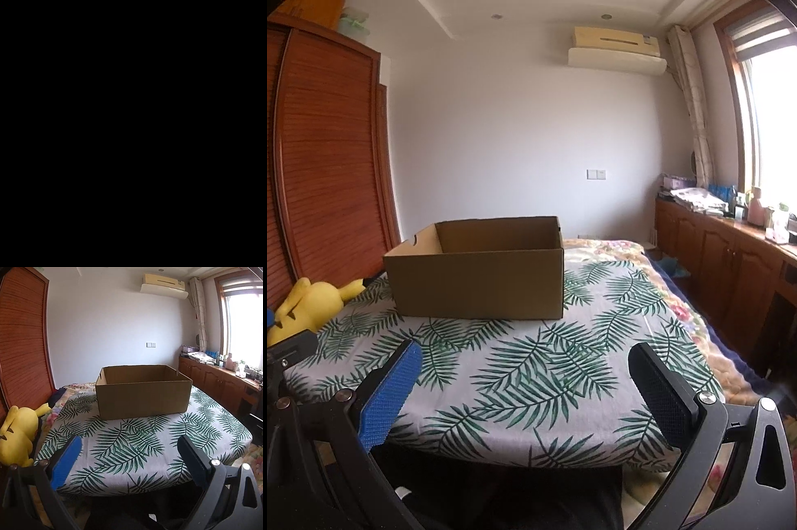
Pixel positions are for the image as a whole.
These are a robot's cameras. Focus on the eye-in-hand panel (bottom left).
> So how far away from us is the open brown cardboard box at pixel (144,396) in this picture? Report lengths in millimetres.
368
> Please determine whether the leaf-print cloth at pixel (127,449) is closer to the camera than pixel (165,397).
yes
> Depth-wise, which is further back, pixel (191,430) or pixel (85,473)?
pixel (191,430)
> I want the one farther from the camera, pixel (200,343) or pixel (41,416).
pixel (200,343)
